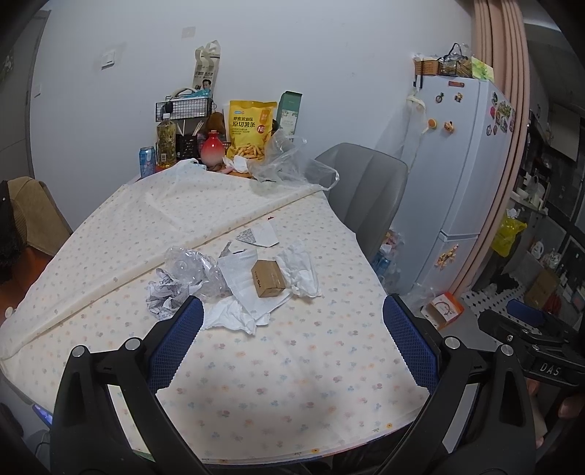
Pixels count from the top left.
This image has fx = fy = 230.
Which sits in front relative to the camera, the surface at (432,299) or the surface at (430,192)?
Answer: the surface at (430,192)
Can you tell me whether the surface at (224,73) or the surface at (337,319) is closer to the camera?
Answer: the surface at (337,319)
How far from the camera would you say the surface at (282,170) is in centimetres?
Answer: about 71.3 cm
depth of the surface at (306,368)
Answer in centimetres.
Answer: about 23.1 cm
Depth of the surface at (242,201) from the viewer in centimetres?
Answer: about 59.7 cm
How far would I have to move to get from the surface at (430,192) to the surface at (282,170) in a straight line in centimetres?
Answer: about 86.6 cm
